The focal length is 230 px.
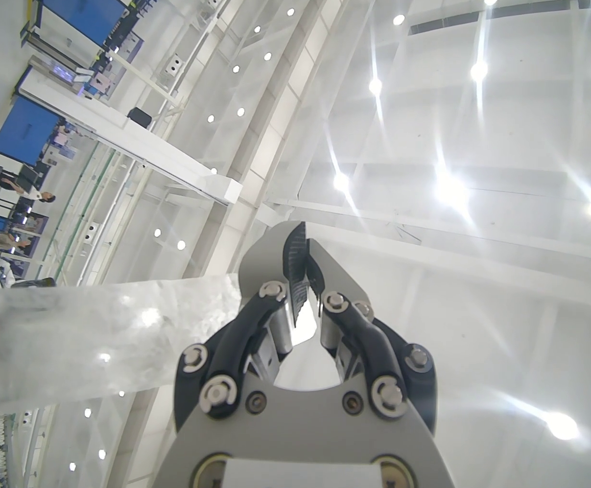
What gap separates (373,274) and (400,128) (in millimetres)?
4725

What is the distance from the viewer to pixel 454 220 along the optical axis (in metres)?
5.804

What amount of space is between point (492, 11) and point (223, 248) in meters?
11.465

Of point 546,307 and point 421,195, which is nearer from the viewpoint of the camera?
point 546,307

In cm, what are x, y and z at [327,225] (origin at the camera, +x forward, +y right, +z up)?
(764.2, 107.9, 62.0)

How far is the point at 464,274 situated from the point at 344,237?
3362 millimetres

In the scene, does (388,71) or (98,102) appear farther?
(388,71)

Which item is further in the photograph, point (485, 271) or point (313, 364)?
point (313, 364)

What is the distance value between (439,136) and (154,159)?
26.413 ft

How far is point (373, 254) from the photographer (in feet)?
22.126

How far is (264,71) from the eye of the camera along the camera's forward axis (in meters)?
8.121

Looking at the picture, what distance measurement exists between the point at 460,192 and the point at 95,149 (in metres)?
12.365

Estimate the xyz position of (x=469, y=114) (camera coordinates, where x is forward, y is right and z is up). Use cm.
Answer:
(588.3, 484.5, 362.5)

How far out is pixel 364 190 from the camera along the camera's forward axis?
729.8 centimetres

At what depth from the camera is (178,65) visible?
25.542 feet

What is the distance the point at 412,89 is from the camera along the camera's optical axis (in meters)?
6.962

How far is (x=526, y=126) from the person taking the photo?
4.965 meters

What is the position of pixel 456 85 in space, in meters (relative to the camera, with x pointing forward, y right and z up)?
(6.262, 4.798, 4.764)

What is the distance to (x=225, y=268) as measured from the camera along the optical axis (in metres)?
8.007

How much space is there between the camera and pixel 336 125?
819.1 cm

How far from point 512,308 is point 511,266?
3.248ft

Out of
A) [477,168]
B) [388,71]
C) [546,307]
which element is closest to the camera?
[546,307]

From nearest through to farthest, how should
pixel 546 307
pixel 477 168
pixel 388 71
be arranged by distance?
pixel 546 307 → pixel 477 168 → pixel 388 71
